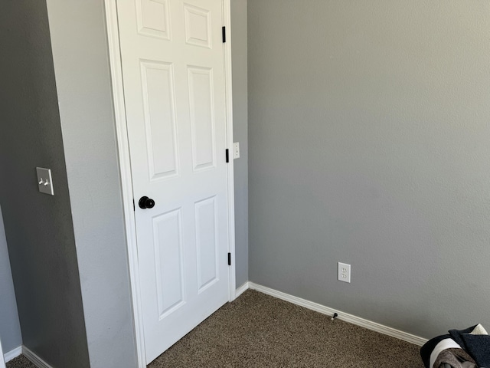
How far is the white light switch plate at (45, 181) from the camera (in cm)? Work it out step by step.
Edges: (43, 167), (47, 194)
Real size: about 11.9 cm
Apparent size = sqrt((47 - 43)^2 + (194 - 167)^2) = 27 px
Focal length: about 350 px
Depth = focal length * real size / apparent size = 350 * 11.9 / 27 = 154.3 cm
